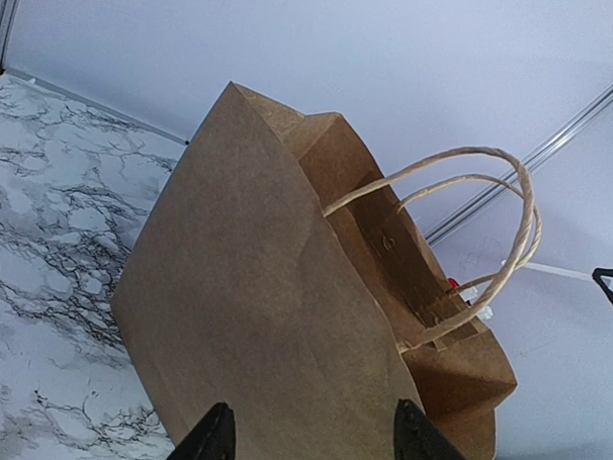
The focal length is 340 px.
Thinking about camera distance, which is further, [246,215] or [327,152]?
[327,152]

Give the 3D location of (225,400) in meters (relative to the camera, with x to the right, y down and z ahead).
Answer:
(-0.059, 0.121, 0.218)

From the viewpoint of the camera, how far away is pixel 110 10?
424mm

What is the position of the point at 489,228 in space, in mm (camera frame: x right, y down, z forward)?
(533, -6, 902)

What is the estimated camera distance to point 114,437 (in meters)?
0.266

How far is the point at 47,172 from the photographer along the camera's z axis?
382mm

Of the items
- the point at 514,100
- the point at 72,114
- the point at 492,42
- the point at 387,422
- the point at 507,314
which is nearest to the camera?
the point at 387,422

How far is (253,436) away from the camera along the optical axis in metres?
0.201

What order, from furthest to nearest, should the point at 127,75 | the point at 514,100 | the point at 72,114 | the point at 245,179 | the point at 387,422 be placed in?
1. the point at 514,100
2. the point at 127,75
3. the point at 72,114
4. the point at 245,179
5. the point at 387,422

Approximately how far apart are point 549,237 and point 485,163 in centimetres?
26.7

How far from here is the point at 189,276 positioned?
0.742 ft

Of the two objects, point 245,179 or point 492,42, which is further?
point 492,42

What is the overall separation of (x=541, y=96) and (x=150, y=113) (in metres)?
0.902

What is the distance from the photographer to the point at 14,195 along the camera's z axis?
1.082 feet

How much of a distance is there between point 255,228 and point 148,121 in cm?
55.5

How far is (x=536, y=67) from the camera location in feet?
1.996

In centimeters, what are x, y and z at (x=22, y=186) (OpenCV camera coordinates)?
(-37.7, -6.1, 34.4)

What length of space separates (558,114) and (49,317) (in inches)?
44.62

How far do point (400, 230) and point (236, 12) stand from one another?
469 mm

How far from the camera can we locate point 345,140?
0.265 m

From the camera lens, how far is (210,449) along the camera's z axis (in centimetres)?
6.9

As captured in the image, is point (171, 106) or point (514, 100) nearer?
point (171, 106)

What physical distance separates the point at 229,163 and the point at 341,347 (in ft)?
0.386
